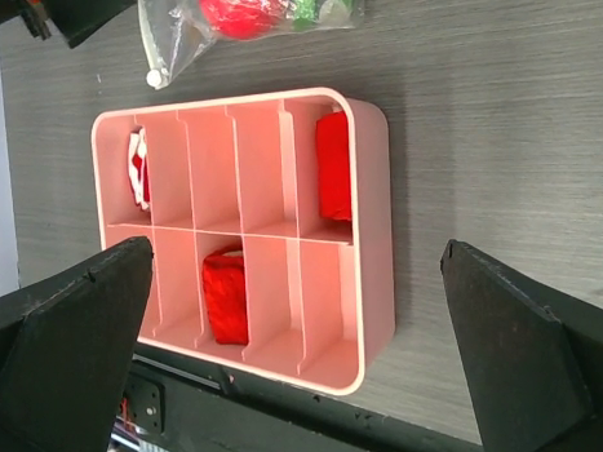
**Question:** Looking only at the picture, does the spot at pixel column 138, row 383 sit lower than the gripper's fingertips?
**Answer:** yes

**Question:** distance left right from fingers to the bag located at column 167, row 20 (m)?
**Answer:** 0.127 meters left

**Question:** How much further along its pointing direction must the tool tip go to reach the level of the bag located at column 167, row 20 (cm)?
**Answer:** 33.8 centimeters

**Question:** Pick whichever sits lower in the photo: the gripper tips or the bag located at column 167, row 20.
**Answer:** the gripper tips

